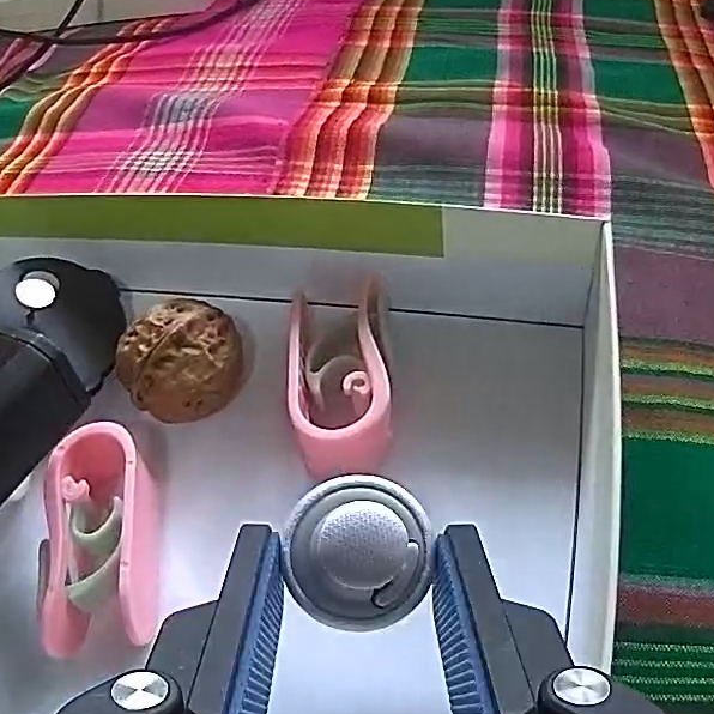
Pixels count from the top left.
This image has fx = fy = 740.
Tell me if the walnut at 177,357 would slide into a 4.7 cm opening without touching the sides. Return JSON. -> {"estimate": true}
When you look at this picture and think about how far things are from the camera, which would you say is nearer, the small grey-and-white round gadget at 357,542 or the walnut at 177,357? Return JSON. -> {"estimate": "small grey-and-white round gadget"}
